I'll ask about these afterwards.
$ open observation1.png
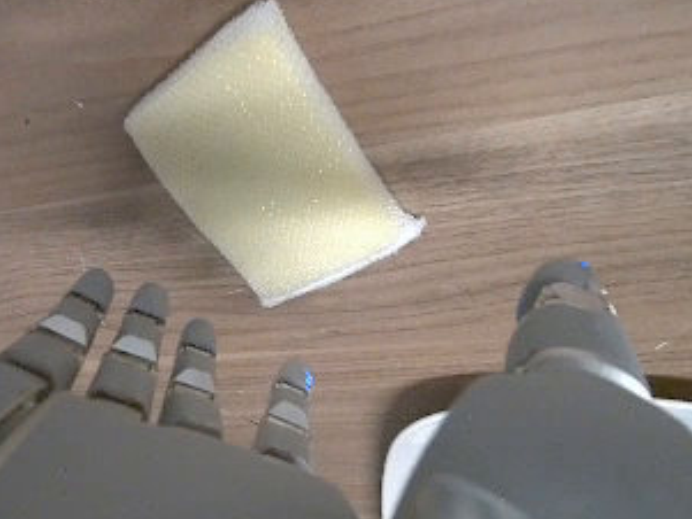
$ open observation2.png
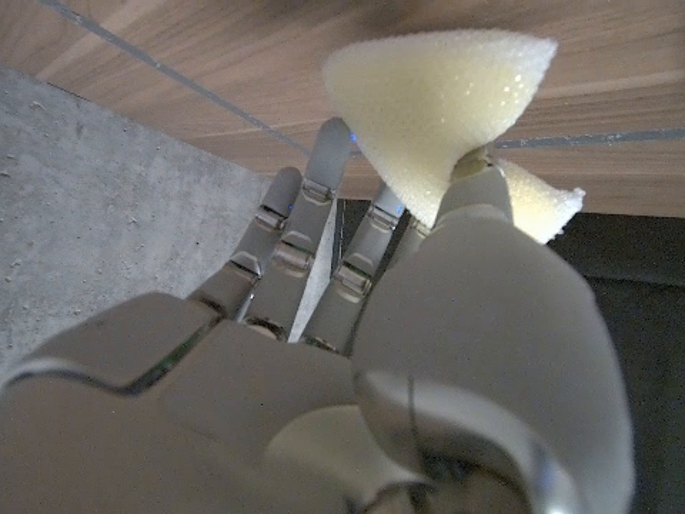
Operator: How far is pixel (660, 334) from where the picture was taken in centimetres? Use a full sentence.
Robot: In camera coordinates, pixel (660, 334) has a depth of 42.0 cm.
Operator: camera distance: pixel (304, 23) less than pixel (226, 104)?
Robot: Yep
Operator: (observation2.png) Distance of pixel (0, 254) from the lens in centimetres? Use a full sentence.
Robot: The estimated depth of pixel (0, 254) from the camera is 37.5 cm.
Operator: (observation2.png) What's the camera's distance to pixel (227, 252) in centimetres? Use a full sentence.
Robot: The camera is separated from pixel (227, 252) by 63.2 cm.
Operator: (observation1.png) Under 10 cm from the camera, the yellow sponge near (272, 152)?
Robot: Nope
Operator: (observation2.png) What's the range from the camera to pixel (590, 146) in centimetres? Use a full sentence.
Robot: The distance from the camera to pixel (590, 146) comes out to 28.9 cm.
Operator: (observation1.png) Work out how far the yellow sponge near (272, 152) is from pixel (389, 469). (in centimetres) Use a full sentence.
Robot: The Euclidean distance from the yellow sponge near (272, 152) to pixel (389, 469) measures 20.0 cm.
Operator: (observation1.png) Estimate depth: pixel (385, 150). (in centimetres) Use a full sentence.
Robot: From the look of it, pixel (385, 150) is 21.1 cm from the camera.
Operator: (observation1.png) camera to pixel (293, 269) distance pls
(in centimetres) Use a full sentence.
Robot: The picture puts pixel (293, 269) at a depth of 23.0 cm.
